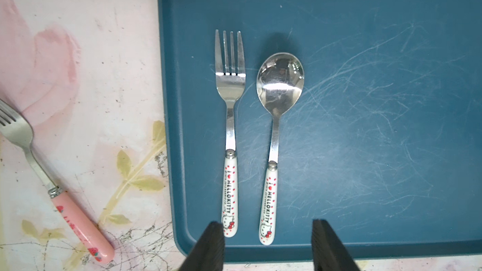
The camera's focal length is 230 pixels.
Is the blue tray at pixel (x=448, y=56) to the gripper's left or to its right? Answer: right
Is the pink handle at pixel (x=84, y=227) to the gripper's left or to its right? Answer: left
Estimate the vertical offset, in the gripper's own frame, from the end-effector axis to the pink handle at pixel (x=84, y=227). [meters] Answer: down by 0.101 m
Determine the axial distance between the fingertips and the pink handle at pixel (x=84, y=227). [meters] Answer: roughly 0.078 m
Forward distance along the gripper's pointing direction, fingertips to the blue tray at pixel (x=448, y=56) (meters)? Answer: roughly 0.128 m
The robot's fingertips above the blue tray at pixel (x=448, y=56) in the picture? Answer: no
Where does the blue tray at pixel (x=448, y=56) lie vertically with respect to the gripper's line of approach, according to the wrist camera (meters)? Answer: up by 0.034 m
